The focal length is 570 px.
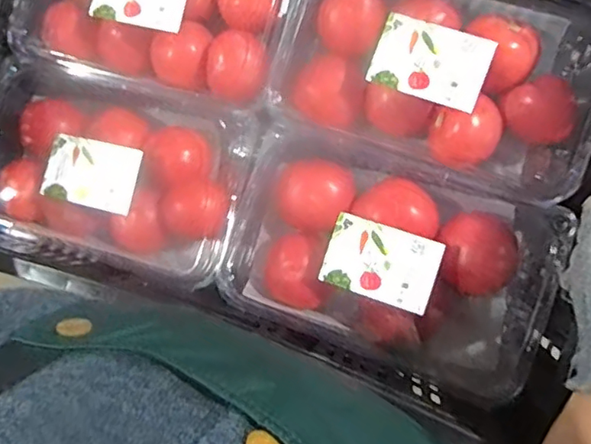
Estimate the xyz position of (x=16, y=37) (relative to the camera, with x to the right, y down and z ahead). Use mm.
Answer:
(-280, -185, 555)

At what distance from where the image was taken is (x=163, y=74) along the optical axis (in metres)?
0.554

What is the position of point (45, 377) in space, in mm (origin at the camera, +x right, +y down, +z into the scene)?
(-99, 61, 227)

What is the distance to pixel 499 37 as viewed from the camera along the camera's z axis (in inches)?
19.02

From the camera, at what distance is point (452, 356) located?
54.5 centimetres

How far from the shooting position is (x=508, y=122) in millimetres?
497

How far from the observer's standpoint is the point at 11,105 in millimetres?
571

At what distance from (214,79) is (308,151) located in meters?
0.112

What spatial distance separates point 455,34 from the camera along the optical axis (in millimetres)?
470

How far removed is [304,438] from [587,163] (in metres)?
0.349

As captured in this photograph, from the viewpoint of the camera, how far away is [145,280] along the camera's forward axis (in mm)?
528

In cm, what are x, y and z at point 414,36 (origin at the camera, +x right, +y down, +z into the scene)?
(9.8, -15.5, 47.3)

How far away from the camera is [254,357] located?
0.944 ft

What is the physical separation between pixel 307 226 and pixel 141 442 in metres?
0.325

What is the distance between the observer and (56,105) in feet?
1.915
